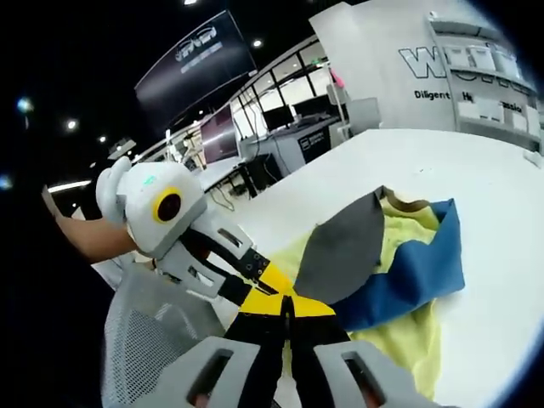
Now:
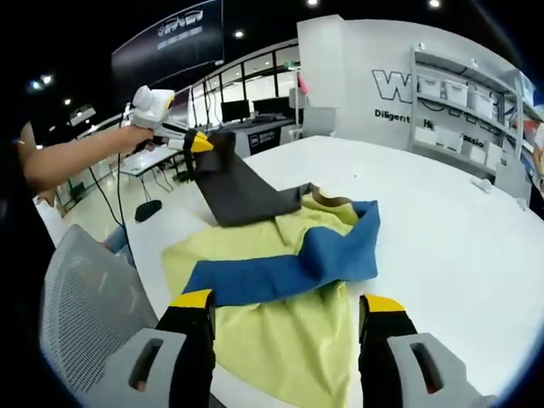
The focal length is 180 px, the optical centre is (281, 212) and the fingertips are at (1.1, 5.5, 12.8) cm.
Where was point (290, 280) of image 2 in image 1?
[386, 304]
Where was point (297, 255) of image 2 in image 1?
[387, 273]
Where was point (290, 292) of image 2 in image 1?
[387, 318]
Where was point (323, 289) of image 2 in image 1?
[417, 309]
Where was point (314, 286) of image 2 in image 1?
[410, 309]
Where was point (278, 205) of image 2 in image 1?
[360, 218]
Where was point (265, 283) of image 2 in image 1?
[360, 310]
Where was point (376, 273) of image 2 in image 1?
[463, 283]
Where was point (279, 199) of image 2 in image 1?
[357, 210]
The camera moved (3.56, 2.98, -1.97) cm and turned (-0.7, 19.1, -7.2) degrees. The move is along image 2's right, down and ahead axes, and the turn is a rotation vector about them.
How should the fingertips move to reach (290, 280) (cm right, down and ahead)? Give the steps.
In image 1: (386, 304)
Lens distortion: too large to triangulate
Depth by eye: about 20.9 cm
Right of the camera: about 1.0 cm
Down from the camera: about 8.4 cm
Offset = (right, down, depth) - fingertips = (1.0, 8.4, 20.9) - (1.1, 5.5, 12.8) = (-0.1, 2.9, 8.1) cm
Between the fingers? no
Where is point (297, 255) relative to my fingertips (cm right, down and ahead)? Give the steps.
In image 1: (387, 273)
Lens distortion: too large to triangulate
Depth by eye: about 25.8 cm
Right of the camera: about 2.4 cm
Down from the camera: about 6.4 cm
Offset = (right, down, depth) - fingertips = (2.4, 6.4, 25.8) - (1.1, 5.5, 12.8) = (1.3, 0.9, 13.0) cm
Between the fingers? no
